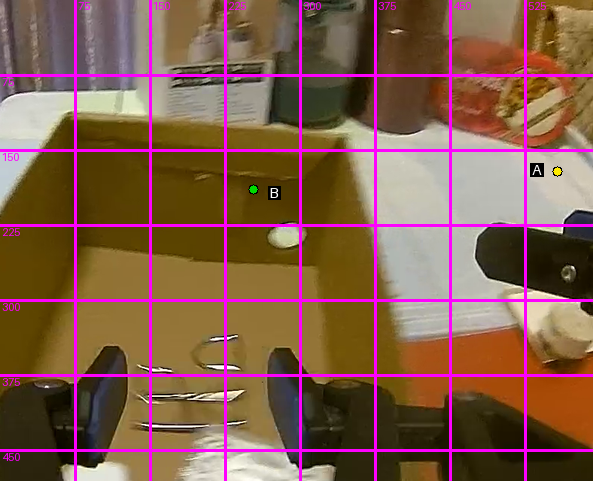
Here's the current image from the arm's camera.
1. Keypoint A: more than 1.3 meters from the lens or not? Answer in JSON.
{"estimate": false}
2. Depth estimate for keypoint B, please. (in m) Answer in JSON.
{"estimate_m": 0.428}
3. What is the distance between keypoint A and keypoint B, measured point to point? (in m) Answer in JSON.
{"estimate_m": 0.484}
